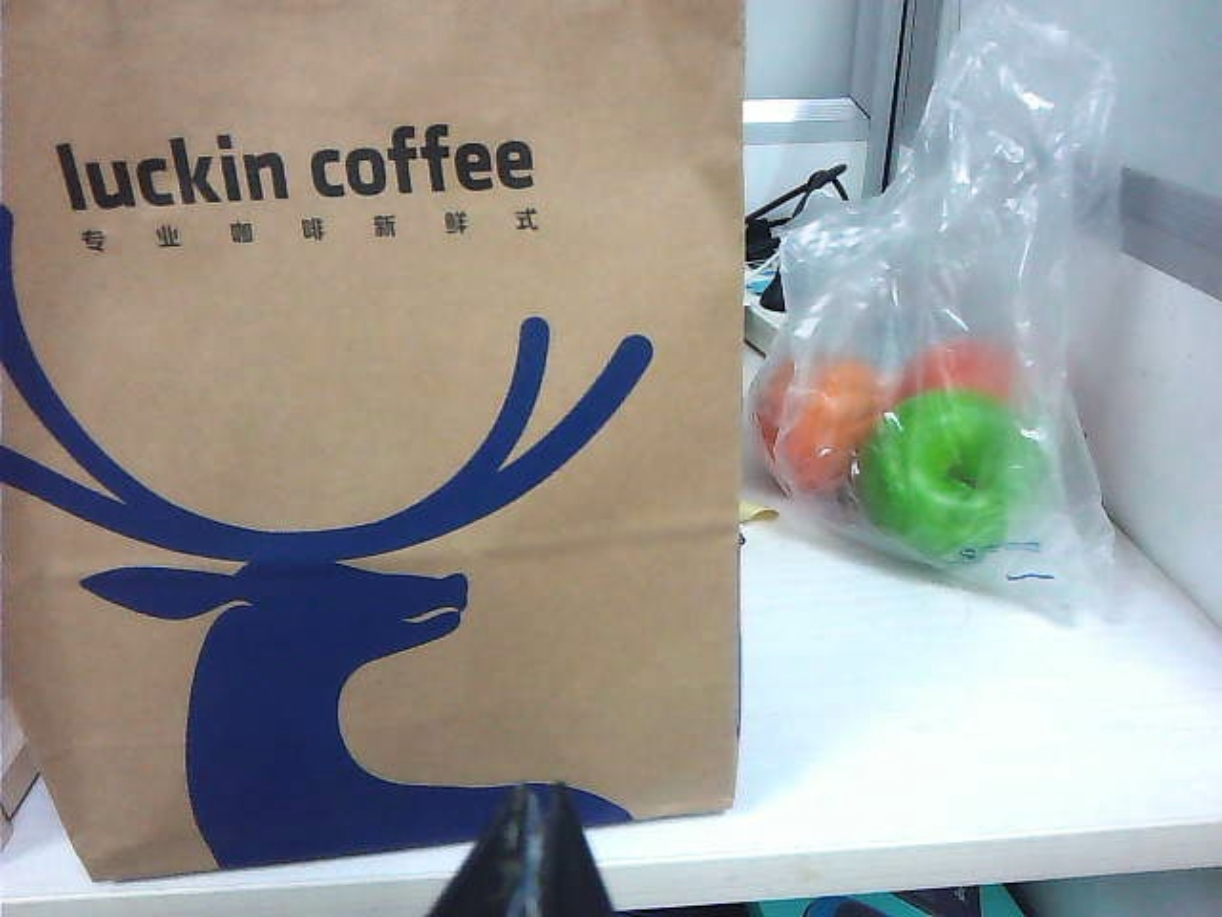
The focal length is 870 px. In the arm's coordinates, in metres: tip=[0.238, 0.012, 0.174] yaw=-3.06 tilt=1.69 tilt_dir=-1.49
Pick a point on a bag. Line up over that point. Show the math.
Bag: at (913, 411)
Spot straight below the gripper: below the picture
Gap right in the picture ≈ 0.129 m
Gap up in the picture ≈ 0.289 m
Picture right, in the arm's axes = (cos(yaw), sin(yaw)) = (cos(-3.06), sin(-3.06)) = (-0.997, -0.082)
Picture up, in the arm's axes = (-sin(yaw), cos(yaw)) = (0.082, -0.997)
Move = gap right × picture right + gap up × picture up = 0.129 × (-0.997, -0.082) + 0.289 × (0.082, -0.997) = (-0.105, -0.299) m
New position = tip + move = (0.238, 0.012) + (-0.105, -0.299) = (0.133, -0.287) m
Length of the move = √((-0.105)² + (-0.299)²) = 0.317 m
Lined up before moving (within 0.02 m)? 0.317 ≥ 0.02, so no
